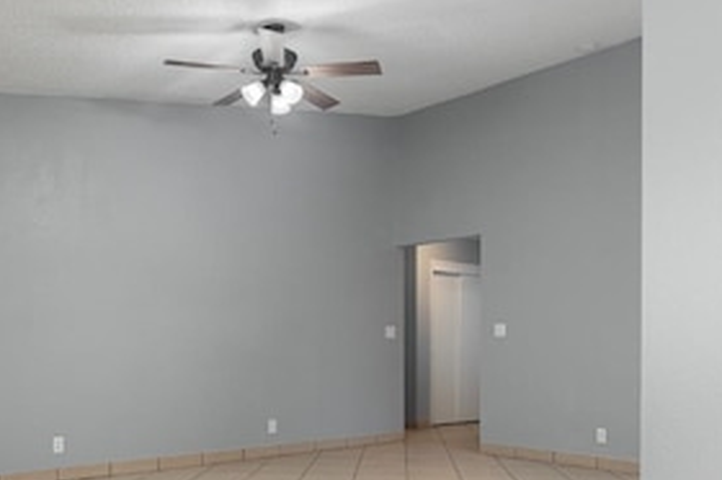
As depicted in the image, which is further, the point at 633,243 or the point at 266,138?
the point at 266,138

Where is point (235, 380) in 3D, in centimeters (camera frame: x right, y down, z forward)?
(-114, 130, 663)

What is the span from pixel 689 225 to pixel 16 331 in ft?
16.2

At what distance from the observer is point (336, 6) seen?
4796 mm

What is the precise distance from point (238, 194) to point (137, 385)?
1.93 m

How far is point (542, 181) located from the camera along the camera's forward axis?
22.0 ft

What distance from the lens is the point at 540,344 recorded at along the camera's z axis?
655 cm

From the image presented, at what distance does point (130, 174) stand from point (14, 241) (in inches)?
42.6

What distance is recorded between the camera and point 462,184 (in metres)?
7.34

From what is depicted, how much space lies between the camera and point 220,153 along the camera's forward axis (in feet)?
22.4

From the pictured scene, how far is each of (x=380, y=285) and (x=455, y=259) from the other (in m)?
2.55

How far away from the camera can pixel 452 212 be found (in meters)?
7.42

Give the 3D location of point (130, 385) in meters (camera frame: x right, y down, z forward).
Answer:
(-1.93, 1.24, 6.11)

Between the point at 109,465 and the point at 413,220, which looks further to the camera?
the point at 413,220

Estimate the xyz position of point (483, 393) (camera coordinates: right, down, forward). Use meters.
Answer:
(1.19, 1.51, 7.06)

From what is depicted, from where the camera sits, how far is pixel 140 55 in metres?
5.39

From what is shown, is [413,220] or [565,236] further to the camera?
[413,220]

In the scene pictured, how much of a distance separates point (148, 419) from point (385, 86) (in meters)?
3.46

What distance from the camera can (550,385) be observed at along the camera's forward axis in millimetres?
6434

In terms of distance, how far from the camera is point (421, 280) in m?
9.52

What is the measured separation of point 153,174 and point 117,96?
0.66 m
